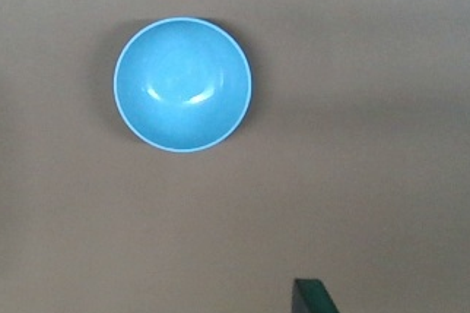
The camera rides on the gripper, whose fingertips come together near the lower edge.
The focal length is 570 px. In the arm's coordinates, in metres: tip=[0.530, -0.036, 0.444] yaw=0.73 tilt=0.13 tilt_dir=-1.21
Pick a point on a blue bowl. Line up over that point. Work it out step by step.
Blue bowl: pixel (181, 82)
Going straight down, the gripper lands at: (172, 66)
Gap right in the image ≈ 0.009 m
Gap up in the image ≈ -0.019 m
Image right, in the arm's axes = (cos(yaw), sin(yaw)) = (cos(0.73), sin(0.73)) = (0.745, 0.667)
Image up, in the arm's axes = (-sin(yaw), cos(yaw)) = (-0.667, 0.745)
Move = gap right × image right + gap up × image up = 0.009 × (0.745, 0.667) + (-0.019) × (-0.667, 0.745) = (0.019, -0.008) m
New position = tip + move = (0.530, -0.036) + (0.019, -0.008) = (0.549, -0.044) m
Length of the move = √(0.019² + (-0.008)²) = 0.021 m
Already lined up (within 0.02 m)? 0.021 ≥ 0.02, so no
